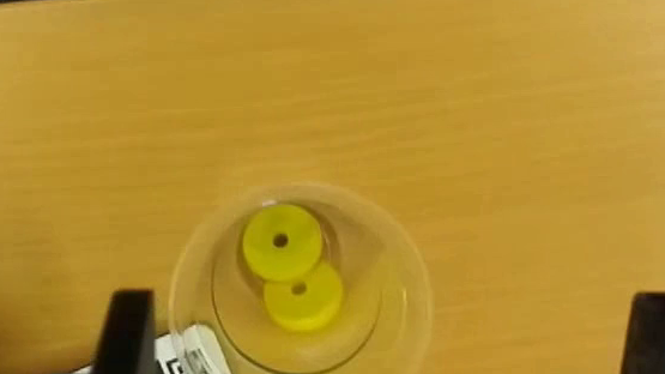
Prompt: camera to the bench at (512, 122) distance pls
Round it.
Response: 43 cm from the camera.

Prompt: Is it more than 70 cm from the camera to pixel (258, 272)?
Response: No.

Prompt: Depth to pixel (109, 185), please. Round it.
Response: Maybe 41 cm.

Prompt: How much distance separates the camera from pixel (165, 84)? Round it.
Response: It's about 41 cm away.

